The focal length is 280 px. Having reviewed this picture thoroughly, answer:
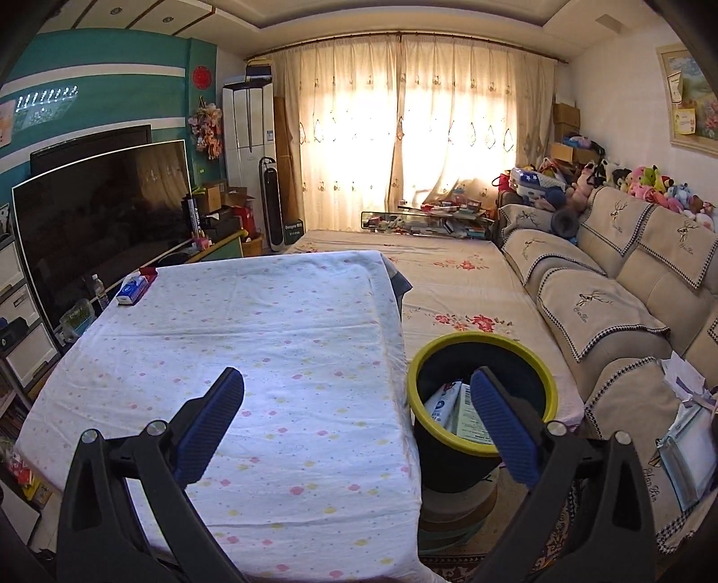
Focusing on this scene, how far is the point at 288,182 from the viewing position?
2.690m

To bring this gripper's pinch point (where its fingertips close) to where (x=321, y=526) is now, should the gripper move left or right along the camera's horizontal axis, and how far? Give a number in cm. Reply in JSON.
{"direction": "left", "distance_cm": 2.8}

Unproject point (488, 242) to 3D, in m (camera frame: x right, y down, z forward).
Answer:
(1.192, -0.471, 2.261)

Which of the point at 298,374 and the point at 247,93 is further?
the point at 247,93

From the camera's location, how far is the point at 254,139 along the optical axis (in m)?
2.211

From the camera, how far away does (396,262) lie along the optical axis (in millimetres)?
1898

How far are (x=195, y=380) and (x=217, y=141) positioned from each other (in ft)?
8.369

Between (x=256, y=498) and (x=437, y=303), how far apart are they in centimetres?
133.7

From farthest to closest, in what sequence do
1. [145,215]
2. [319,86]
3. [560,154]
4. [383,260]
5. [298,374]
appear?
[319,86] → [560,154] → [145,215] → [383,260] → [298,374]

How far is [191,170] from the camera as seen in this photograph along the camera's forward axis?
196.2cm

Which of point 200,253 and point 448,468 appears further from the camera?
point 200,253

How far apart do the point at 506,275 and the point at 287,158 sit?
7.907 ft

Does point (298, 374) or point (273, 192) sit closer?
point (298, 374)

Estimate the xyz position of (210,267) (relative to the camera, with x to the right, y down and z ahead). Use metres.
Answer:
(-0.326, -0.060, 0.553)

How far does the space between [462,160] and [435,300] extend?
1.751 metres

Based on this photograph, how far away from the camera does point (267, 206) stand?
2379mm

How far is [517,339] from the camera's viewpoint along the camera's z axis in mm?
1107

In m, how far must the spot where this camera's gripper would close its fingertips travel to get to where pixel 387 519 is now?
0.149

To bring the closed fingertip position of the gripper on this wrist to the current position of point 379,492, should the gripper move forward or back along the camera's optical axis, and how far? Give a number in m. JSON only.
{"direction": "forward", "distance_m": 0.058}

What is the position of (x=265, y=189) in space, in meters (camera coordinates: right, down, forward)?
(-0.823, -0.953, 2.292)

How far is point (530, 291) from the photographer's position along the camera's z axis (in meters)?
1.396

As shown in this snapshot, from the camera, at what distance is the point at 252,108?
2.047m

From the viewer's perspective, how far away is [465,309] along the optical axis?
135.1 centimetres

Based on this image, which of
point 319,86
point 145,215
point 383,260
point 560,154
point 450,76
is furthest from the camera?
point 319,86

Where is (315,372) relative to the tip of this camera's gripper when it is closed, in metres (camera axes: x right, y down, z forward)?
(-0.050, 0.056, 0.188)

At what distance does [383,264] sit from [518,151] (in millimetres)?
2628

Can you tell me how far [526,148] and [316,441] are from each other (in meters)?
3.025
